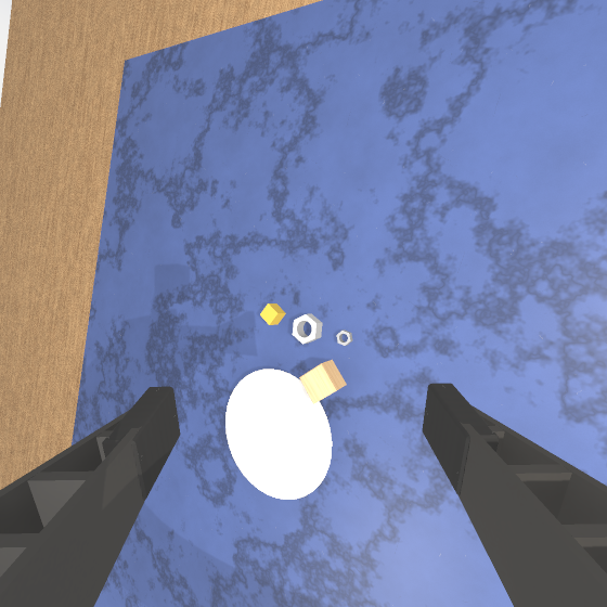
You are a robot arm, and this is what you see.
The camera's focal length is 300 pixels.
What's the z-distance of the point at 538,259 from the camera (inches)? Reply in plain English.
The distance between the lens and the point at 538,259 is 10.9 inches.
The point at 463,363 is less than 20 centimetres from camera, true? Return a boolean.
False
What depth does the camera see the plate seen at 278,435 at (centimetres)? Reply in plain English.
The plate seen at 278,435 lies at roughly 40.0 centimetres from the camera.
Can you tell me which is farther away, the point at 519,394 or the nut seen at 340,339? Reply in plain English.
Comparing how far the point at 519,394 and the nut seen at 340,339 are from the camera, the farther is the nut seen at 340,339.
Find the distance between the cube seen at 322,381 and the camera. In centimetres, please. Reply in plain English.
In this image, the depth of the cube seen at 322,381 is roughly 33.9 centimetres.
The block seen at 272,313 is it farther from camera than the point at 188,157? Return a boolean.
False
